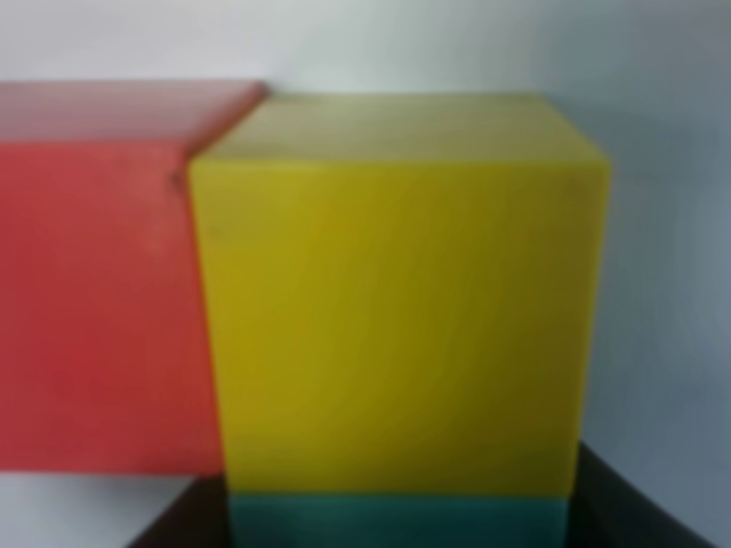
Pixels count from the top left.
(1) Could you work out the distance between the red cube @ (104, 297) and the teal cube @ (399, 520)?
Solution: 4.6 centimetres
(2) How distant is point (299, 530) from point (431, 133)?
Solution: 5.4 centimetres
(3) Say how far point (15, 305) is from point (588, 83).
Solution: 8.2 centimetres
(4) Range to the teal cube @ (399, 520)?
Solution: 9.1 centimetres
(5) Identify the one closer to the camera: the red cube @ (104, 297) or point (200, 64).
Solution: the red cube @ (104, 297)
(6) Distance from point (123, 161) to point (159, 320)?
Solution: 1.9 centimetres
(7) If I'm looking through this camera, how far away is point (159, 320)?
Solution: 8.1 centimetres
